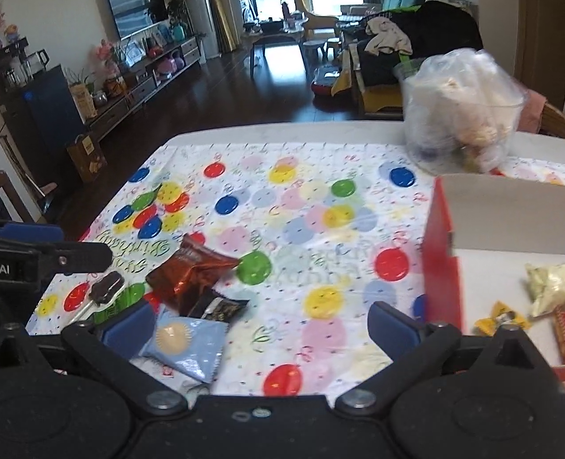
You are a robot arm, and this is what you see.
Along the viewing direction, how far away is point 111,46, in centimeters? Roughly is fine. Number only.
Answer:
260
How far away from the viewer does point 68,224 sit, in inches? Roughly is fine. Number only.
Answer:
70
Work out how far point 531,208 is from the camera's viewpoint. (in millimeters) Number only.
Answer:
311
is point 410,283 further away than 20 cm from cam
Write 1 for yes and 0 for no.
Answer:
1
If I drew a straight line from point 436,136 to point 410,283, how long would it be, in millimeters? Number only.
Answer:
255
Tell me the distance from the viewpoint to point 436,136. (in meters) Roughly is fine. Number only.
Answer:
0.47
